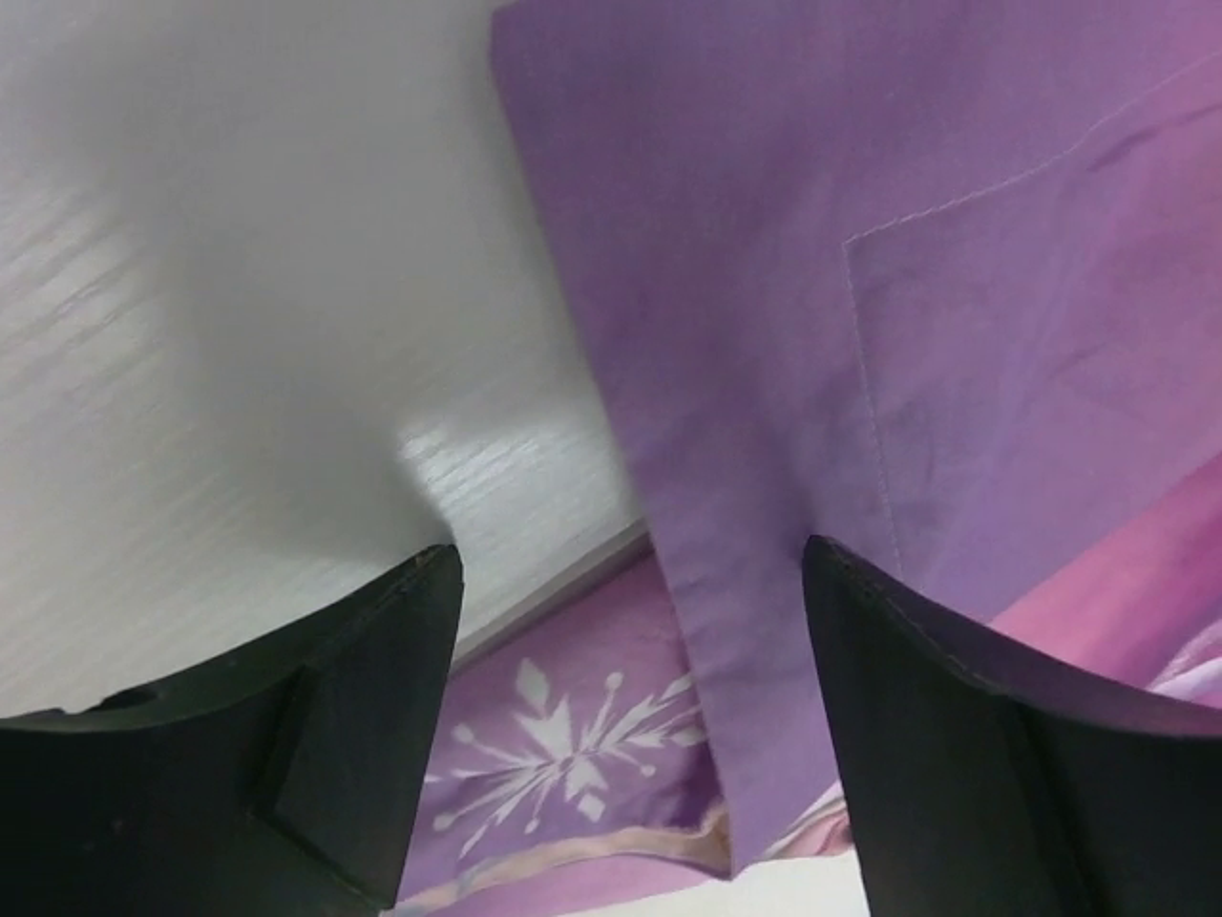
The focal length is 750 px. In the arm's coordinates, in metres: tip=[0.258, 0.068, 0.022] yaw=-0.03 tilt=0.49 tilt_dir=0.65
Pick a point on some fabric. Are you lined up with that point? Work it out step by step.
Fabric: at (884, 249)
Spot straight below the gripper: (608, 528)
Offset right in the image ~ 0.047 m
Offset up in the image ~ 0.056 m
Image right, in the arm's axes = (cos(yaw), sin(yaw)) = (cos(-0.03), sin(-0.03)) = (1.000, -0.030)
Image up, in the arm's axes = (-sin(yaw), cos(yaw)) = (0.030, 1.000)
Move = offset right * image right + offset up * image up = 0.047 * (1.000, -0.030) + 0.056 * (0.030, 1.000) = (0.049, 0.055) m
Goal = tip + move = (0.258, 0.068) + (0.049, 0.055) = (0.307, 0.123) m
Distance to move = sqrt(0.049**2 + 0.055**2) = 0.074 m
Lined up (within 0.02 m)? 0.074 >= 0.02, so no
